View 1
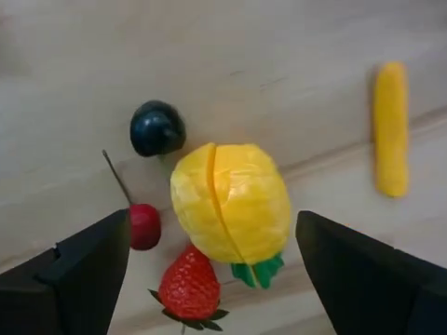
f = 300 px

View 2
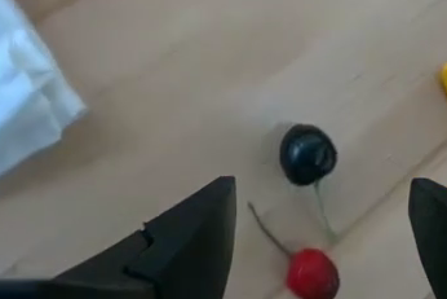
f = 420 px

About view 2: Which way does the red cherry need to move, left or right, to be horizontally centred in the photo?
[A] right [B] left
B
